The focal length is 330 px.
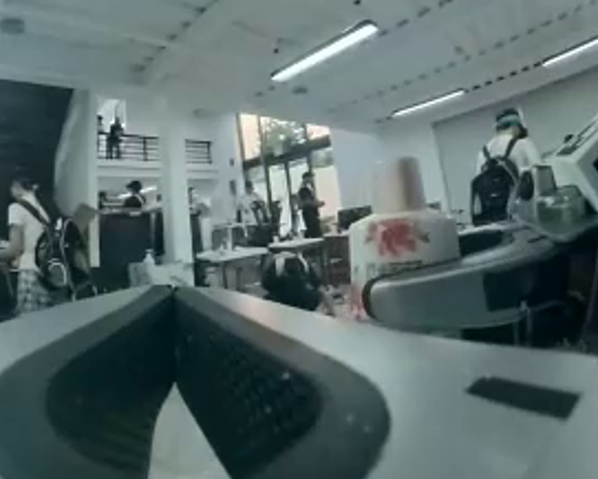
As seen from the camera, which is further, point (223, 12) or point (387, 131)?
point (387, 131)

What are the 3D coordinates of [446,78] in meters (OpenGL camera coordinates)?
(2.331, 2.174, -4.736)

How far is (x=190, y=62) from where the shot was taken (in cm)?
313.7

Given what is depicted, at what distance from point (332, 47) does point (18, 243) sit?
2.961 m

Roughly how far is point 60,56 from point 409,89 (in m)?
4.924

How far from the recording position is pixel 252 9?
7.963ft

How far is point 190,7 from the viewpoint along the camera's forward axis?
2.169 metres

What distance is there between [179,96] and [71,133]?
1417 mm

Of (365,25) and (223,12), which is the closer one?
(223,12)

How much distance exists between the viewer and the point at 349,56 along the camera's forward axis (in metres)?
3.690

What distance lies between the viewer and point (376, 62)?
13.165 feet

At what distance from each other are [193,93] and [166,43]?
1311mm

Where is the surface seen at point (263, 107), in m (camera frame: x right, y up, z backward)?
(-0.421, 1.814, -4.454)

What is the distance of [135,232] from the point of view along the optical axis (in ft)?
10.855

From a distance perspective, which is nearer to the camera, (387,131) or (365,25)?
(365,25)

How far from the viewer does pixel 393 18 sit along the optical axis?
3048 mm

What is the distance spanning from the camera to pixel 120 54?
259.2 cm

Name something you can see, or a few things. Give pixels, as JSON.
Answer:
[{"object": "bottle", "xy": [404, 237]}]
